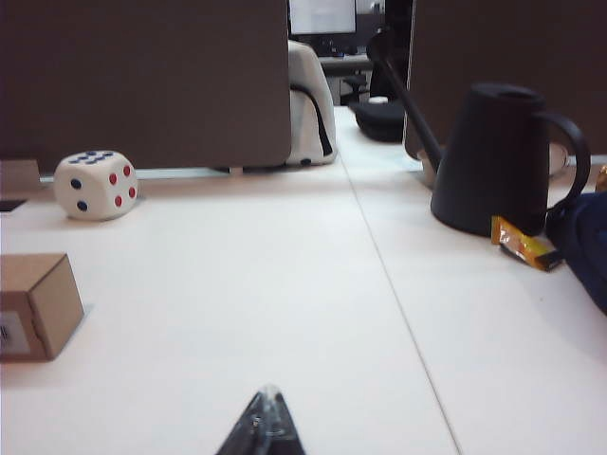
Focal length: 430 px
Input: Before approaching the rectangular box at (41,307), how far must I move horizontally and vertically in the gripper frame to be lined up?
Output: Left by 8.0 inches; down by 5.8 inches
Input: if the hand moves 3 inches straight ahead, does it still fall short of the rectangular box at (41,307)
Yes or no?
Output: Yes
